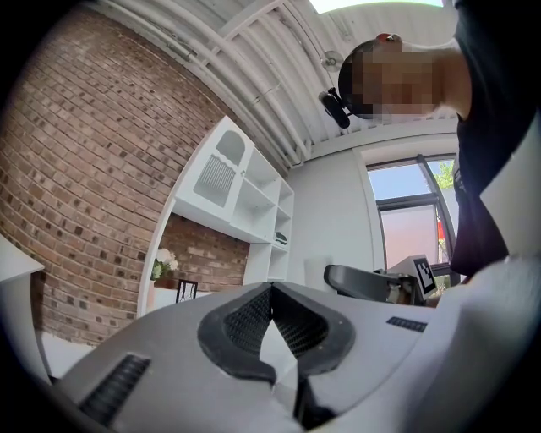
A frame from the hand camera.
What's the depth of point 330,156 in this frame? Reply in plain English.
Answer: As far as I can tell, point 330,156 is 1.88 m from the camera.
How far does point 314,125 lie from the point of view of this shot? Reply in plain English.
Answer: Point 314,125 sits 1.70 m from the camera.
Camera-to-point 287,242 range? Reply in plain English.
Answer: Seen from the camera, point 287,242 lies at a depth of 1.25 m.
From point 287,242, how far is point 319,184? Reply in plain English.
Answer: The segment joining point 287,242 and point 319,184 has a length of 1.03 m.
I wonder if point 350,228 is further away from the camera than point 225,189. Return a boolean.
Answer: true
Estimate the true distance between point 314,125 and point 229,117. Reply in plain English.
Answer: Measured point to point, point 314,125 and point 229,117 are 1.27 m apart.
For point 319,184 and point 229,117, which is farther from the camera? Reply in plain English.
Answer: Of point 319,184 and point 229,117, the one with the larger depth is point 319,184.
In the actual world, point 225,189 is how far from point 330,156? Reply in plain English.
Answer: The vector from point 225,189 to point 330,156 has a length of 1.87 m.
